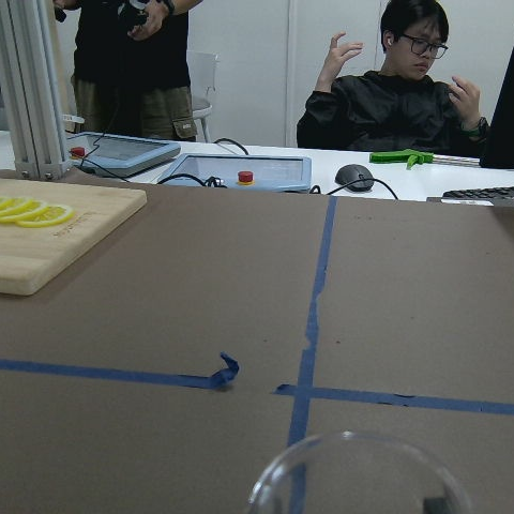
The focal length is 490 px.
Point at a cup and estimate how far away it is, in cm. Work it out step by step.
Position in the image: (343, 471)
Edge pixels: (262, 472), (449, 472)
Apparent span = 449 − 262 = 187 px
Real span ≈ 10.0 cm
Depth = focal length × real span / apparent span = 490 × 10.0 / 187 = 26.2 cm
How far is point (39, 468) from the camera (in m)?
0.26
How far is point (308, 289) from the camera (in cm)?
45.0
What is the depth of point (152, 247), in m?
0.51
